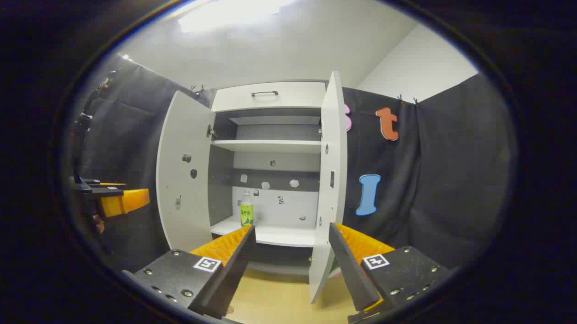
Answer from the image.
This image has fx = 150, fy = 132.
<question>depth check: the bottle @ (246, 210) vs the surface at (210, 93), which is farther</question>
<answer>the surface at (210, 93)</answer>
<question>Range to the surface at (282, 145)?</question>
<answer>0.606 meters</answer>
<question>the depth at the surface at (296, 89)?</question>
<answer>0.567 meters</answer>
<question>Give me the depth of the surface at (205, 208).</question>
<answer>0.540 meters</answer>
